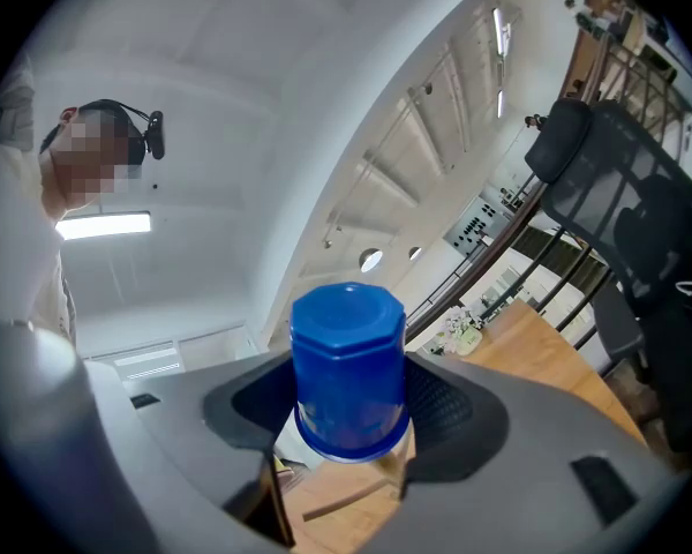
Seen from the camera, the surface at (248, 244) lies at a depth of 2.4 meters.
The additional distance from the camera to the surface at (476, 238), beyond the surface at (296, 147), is 4.5 meters.
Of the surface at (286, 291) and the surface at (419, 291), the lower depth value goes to the surface at (286, 291).
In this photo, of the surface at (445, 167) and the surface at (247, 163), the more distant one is the surface at (445, 167).
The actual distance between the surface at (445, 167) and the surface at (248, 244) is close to 6.5 meters.
